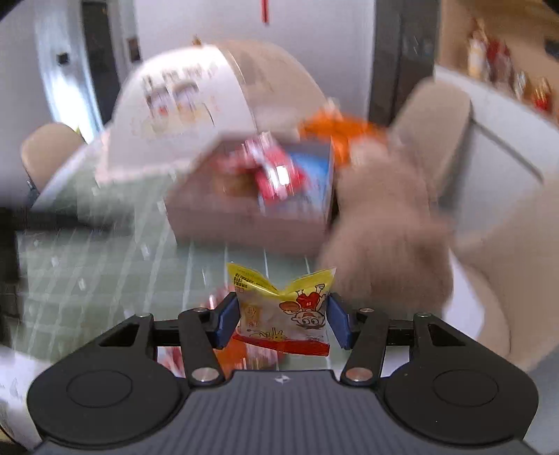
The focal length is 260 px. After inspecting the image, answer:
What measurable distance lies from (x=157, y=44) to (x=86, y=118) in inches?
68.18

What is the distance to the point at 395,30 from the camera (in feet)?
4.038

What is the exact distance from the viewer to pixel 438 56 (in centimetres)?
91.7

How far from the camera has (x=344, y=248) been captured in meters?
0.195

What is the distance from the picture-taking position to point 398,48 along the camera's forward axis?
1.250 metres

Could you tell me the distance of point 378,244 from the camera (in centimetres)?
17.7

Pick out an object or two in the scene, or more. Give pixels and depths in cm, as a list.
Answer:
- yellow snack packet (279,308): 12.7 cm
- pink box (244,228): 29.8 cm
- white domed food cover (181,105): 46.7 cm
- brown plush bear (384,228): 18.1 cm
- orange bag (335,130): 41.6 cm

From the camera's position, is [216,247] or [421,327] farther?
[216,247]

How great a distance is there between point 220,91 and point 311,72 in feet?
5.561

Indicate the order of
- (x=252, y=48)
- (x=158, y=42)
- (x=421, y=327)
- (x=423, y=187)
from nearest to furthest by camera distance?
(x=421, y=327) → (x=423, y=187) → (x=252, y=48) → (x=158, y=42)

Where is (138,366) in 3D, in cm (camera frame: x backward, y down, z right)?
(-5.2, 3.3, -3.6)

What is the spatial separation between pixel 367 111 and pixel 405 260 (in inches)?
88.44

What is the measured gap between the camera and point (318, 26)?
1.507 meters

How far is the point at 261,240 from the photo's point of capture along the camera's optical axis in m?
0.306

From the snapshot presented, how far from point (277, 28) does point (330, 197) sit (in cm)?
194.5

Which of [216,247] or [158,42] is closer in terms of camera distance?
[216,247]

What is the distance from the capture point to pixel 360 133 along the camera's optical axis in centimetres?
38.7

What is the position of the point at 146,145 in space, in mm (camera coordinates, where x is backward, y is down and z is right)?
(-480, -193, -289)
